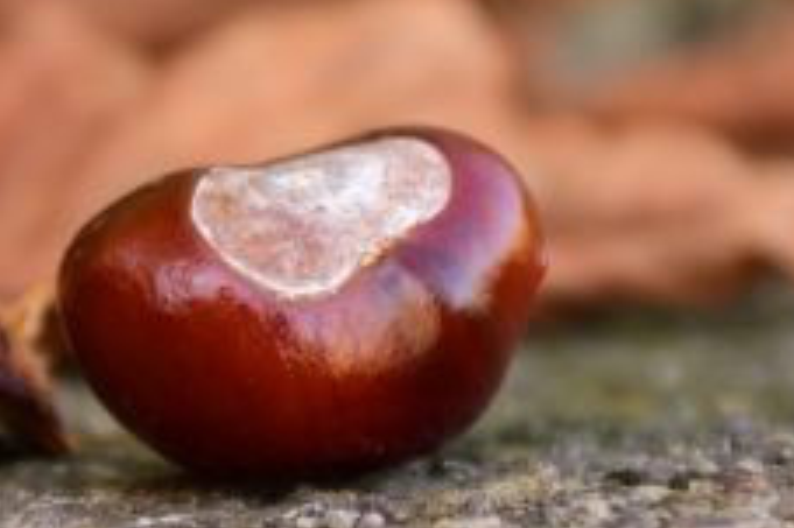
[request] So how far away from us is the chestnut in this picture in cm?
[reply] 26.3 centimetres
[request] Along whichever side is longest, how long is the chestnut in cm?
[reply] 3.3 centimetres
